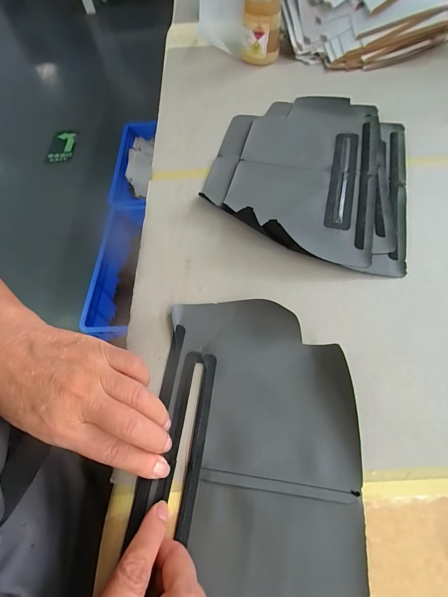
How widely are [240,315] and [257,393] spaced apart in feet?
0.243

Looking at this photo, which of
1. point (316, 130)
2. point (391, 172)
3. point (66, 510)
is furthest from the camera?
point (316, 130)

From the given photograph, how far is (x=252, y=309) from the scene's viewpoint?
0.982 ft

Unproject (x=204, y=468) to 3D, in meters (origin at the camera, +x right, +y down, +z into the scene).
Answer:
(-0.015, 0.132, 0.238)

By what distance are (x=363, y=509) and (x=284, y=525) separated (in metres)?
0.058

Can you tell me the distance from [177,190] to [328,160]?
201 millimetres

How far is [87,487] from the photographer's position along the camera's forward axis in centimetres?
29.0

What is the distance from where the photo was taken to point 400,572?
0.203 meters

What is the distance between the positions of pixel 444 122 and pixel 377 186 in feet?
0.626

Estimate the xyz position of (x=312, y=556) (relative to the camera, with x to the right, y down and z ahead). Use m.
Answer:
(0.060, 0.175, 0.209)

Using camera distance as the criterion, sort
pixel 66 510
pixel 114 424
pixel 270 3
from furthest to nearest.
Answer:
1. pixel 270 3
2. pixel 66 510
3. pixel 114 424

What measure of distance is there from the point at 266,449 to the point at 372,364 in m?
0.119

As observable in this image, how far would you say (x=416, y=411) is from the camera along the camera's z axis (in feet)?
0.833

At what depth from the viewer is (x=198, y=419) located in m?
0.256

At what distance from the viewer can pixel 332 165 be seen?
39.6cm

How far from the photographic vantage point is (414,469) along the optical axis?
23.3 centimetres

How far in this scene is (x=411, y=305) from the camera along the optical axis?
30.3 cm

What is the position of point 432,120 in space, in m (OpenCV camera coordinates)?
(0.307, -0.263, 0.455)

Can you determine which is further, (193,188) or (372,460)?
(193,188)

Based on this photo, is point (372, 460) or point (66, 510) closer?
point (372, 460)

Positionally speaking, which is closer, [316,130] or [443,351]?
[443,351]

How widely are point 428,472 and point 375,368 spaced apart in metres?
0.083

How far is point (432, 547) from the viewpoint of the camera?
209 millimetres
